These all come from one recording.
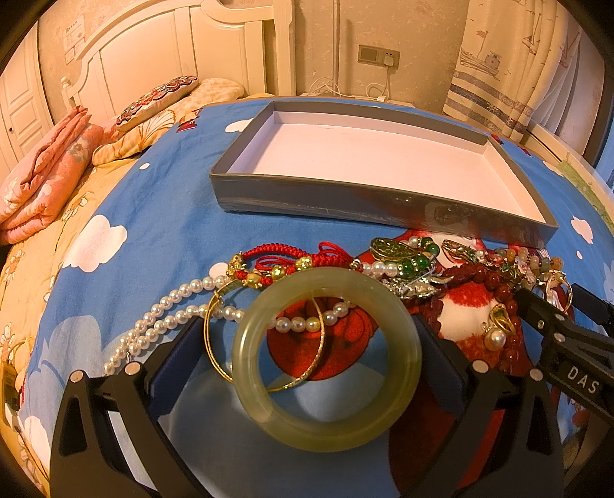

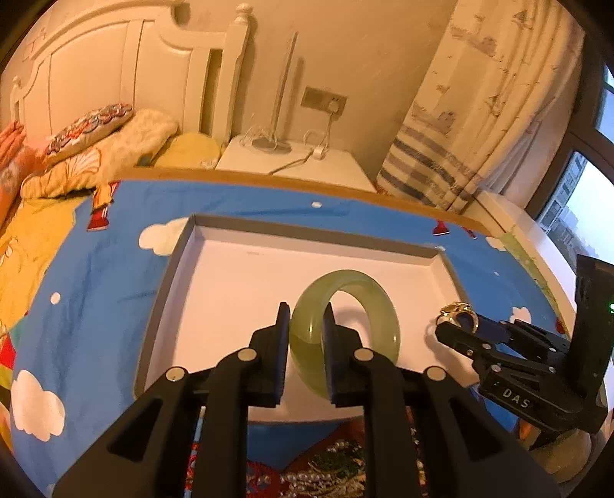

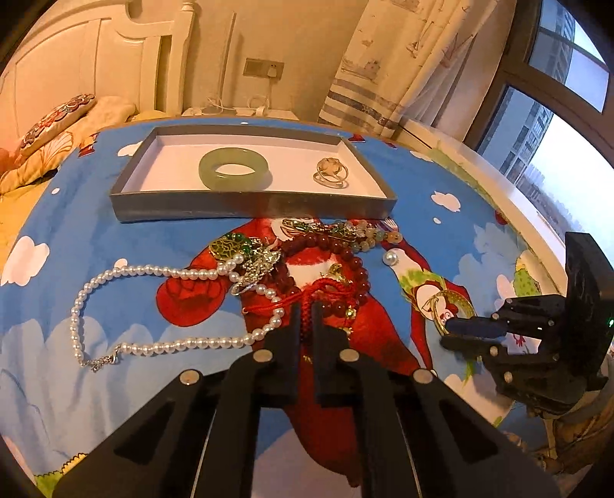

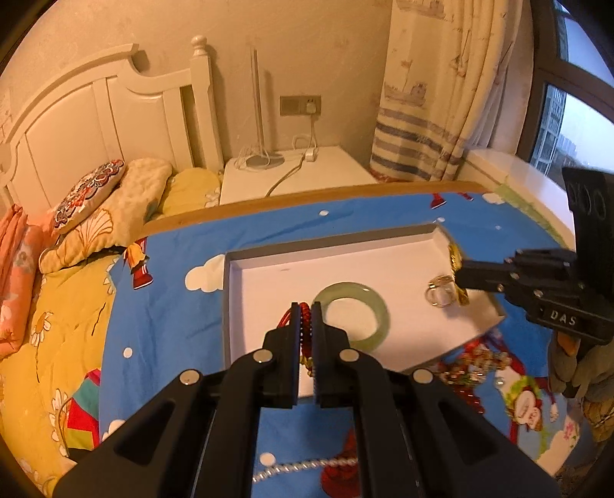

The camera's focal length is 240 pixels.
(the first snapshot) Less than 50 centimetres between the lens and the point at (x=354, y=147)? yes
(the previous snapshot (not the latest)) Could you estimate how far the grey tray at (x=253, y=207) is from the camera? about 20.3 centimetres
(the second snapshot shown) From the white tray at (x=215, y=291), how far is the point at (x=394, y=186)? about 72.6 centimetres
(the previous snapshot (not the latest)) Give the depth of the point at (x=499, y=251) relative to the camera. about 31.8 centimetres
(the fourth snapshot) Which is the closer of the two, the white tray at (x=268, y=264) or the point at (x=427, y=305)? the point at (x=427, y=305)
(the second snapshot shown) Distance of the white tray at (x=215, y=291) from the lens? about 18.8 centimetres
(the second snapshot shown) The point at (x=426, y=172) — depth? about 69.5 centimetres
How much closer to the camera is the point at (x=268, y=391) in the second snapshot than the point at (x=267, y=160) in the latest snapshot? 78.5 centimetres
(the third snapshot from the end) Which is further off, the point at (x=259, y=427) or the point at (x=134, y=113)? the point at (x=134, y=113)
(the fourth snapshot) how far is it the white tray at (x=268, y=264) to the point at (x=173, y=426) about 24.1 centimetres
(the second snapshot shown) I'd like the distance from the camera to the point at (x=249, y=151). about 75.6 centimetres
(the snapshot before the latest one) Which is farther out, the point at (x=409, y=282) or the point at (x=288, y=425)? the point at (x=409, y=282)
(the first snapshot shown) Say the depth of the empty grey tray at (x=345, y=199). about 14.1 centimetres
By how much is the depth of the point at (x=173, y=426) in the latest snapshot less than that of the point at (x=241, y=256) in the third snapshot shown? 12.2 centimetres
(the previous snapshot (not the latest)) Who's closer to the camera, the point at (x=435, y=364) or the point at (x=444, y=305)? the point at (x=435, y=364)
